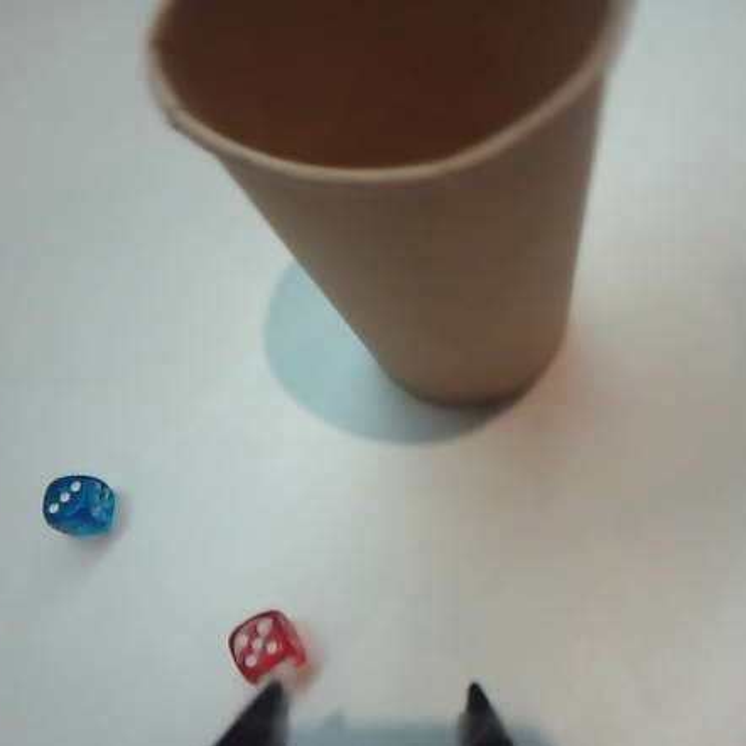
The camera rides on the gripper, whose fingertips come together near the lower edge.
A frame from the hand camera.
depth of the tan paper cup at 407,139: 17.6 centimetres
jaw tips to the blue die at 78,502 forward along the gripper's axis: 8.2 centimetres
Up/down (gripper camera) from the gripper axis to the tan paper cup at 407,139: Up
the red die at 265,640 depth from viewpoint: 16.1 centimetres
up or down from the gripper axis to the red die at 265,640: Down
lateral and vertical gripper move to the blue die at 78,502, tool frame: Left by 7.8 centimetres / down by 2.8 centimetres
